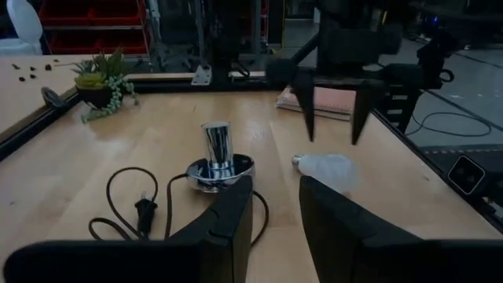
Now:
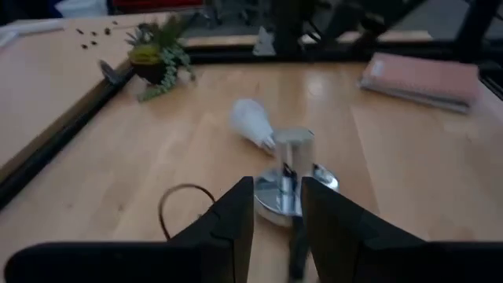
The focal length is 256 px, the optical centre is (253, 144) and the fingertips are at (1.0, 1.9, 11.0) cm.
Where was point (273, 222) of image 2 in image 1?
[203, 191]
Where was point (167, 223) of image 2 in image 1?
[114, 204]
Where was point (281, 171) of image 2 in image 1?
[209, 153]
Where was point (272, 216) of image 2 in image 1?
[204, 187]
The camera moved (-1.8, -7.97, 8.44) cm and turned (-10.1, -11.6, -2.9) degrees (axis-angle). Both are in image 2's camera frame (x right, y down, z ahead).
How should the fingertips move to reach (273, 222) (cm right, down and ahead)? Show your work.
In image 1: (203, 191)
Lens distortion: small
Without the rotation = (203, 191) rotated by (10.1, 11.6, 2.9) degrees = (255, 144)
Parallax in y = 144 - 222 = -78 px
Pixels from centre = 144 - 144 = 0 px
Depth = (focal length · move down - pixels from centre · move ahead) / parallax = (256 · (-7.97) - 0 · 8.44) / (-78) = (-2040.32 - 0) / (-78) = -2040.32 / (-78) = 26.2 cm
Right of the camera = (x - centre x) · depth / focal length = (273 - 253) · 26.2 / 256 = 2.0 cm
Down from the camera = (y - centre y) · depth / focal length = (222 - 144) · 26.2 / 256 = 8.0 cm
Offset = (right, down, depth) - fingertips = (2.0, 8.0, 26.2) - (1.0, 1.9, 11.0) = (1.0, 6.1, 15.2) cm
Between the fingers? no
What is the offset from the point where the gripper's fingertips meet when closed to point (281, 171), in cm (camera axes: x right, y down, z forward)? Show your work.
In image 1: (209, 153)
Lens distortion: small
Without the rotation = (209, 153) rotated by (10.1, 11.6, 2.9) degrees = (262, 107)
Parallax in y = 107 - 171 = -64 px
Pixels from centre = 107 - 144 = -37 px
Depth = (focal length · move down - pixels from centre · move ahead) / parallax = (256 · (-7.97) - (-37) · 8.44) / (-64) = (-2040.32 - (-312.28)) / (-64) = -1728.04 / (-64) = 27.0 cm
Right of the camera = (x - centre x) · depth / focal length = (281 - 253) · 27.0 / 256 = 3.0 cm
Down from the camera = (y - centre y) · depth / focal length = (171 - 144) · 27.0 / 256 = 2.8 cm
Offset = (right, down, depth) - fingertips = (3.0, 2.8, 27.0) - (1.0, 1.9, 11.0) = (2.0, 0.9, 16.0) cm
Between the fingers? no
